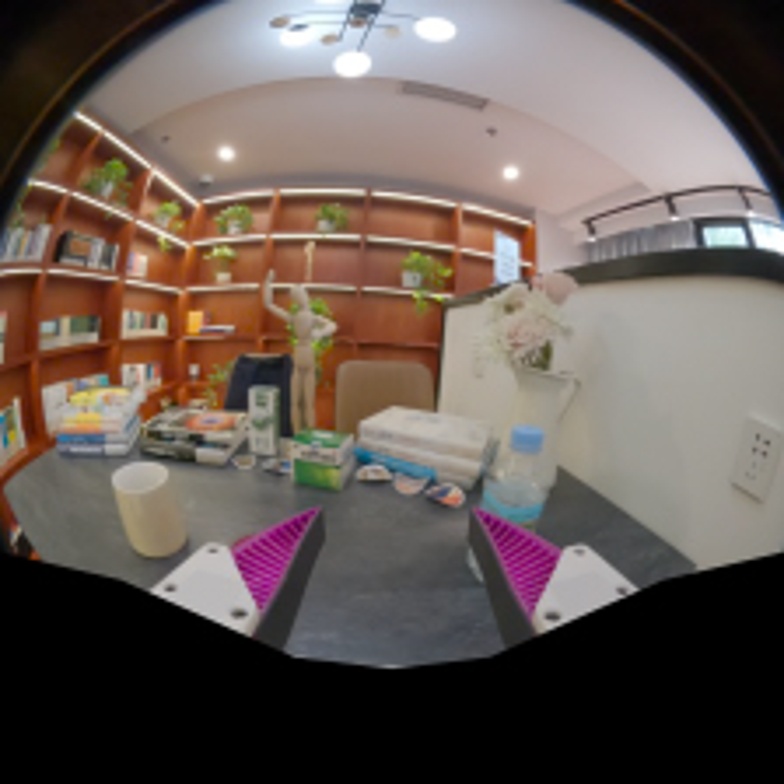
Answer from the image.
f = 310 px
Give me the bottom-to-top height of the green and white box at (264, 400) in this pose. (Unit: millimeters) about 132 millimetres
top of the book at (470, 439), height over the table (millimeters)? about 79 millimetres
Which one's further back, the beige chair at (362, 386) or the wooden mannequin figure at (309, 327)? the beige chair
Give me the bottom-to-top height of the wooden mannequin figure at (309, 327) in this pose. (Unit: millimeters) about 264 millimetres
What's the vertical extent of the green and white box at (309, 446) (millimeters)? about 78 millimetres
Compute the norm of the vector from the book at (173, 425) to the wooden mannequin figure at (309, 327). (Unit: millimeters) about 367 millimetres
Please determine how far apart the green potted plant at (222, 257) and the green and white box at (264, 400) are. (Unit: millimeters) about 2242 millimetres
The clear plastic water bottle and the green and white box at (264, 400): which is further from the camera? the green and white box
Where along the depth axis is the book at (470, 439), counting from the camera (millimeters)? about 516 millimetres
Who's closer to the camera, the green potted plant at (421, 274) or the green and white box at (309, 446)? the green and white box
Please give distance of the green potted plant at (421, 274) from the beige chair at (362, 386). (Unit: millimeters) about 1456 millimetres
